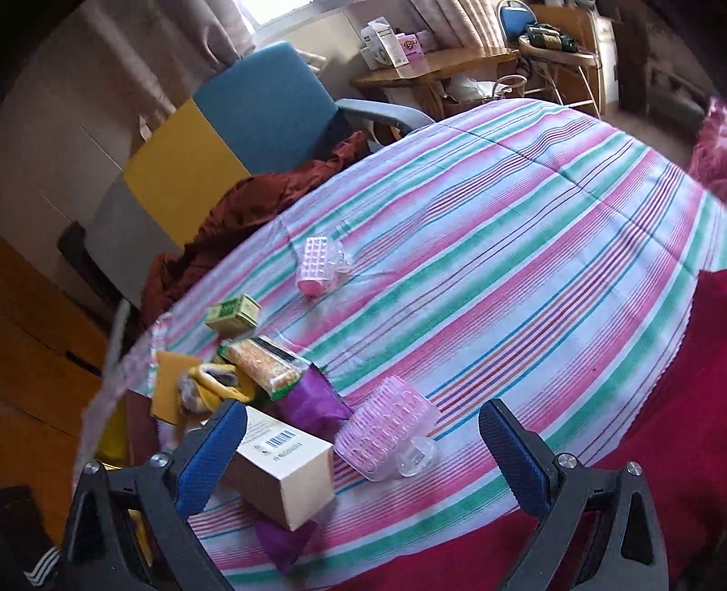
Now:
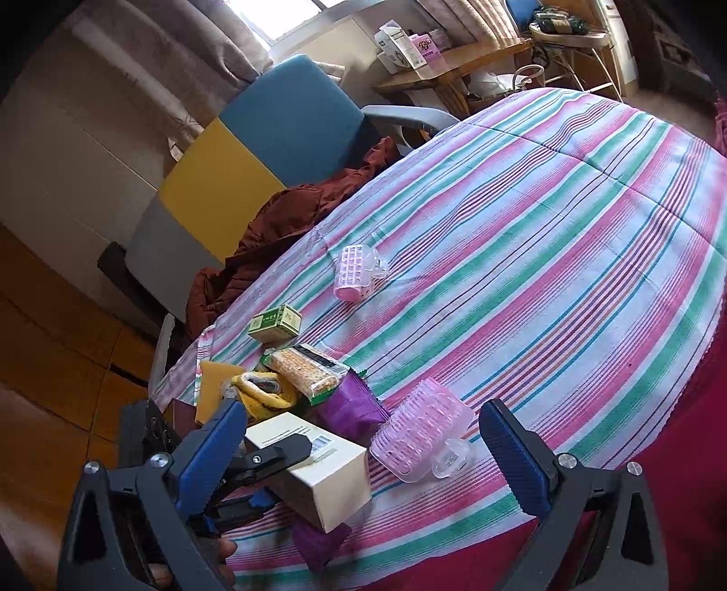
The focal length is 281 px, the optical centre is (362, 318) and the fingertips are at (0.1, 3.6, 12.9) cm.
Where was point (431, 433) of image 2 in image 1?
[396, 431]
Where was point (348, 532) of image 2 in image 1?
[314, 530]
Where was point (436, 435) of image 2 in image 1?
[401, 433]
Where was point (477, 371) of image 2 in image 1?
[441, 370]
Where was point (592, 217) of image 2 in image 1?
[562, 226]
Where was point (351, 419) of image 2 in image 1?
[313, 415]
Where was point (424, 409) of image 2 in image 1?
[390, 407]
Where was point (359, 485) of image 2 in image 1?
[323, 482]
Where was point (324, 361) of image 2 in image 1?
[283, 354]
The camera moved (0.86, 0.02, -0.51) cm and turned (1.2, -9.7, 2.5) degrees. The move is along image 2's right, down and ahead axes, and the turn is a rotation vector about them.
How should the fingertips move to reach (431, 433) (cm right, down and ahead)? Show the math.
In image 1: (396, 431)
Lens distortion: too large to triangulate
Depth ≈ 16.1 cm
Right of the camera ≈ 4.3 cm
Down from the camera ≈ 7.2 cm
From the fingertips = (right, down, depth) − fingertips = (4.3, 7.2, 16.1) − (0.1, 3.6, 12.9) = (4.2, 3.6, 3.2) cm
Would the fingertips close on that exact spot? no
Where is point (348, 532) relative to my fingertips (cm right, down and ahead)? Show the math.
In image 1: (314, 530)
Lens distortion: too large to triangulate
Depth ≈ 16.6 cm
Right of the camera ≈ -1.0 cm
Down from the camera ≈ 16.1 cm
From the fingertips = (right, down, depth) − fingertips = (-1.0, 16.1, 16.6) − (0.1, 3.6, 12.9) = (-1.1, 12.5, 3.7) cm
Would the fingertips close on that exact spot? no
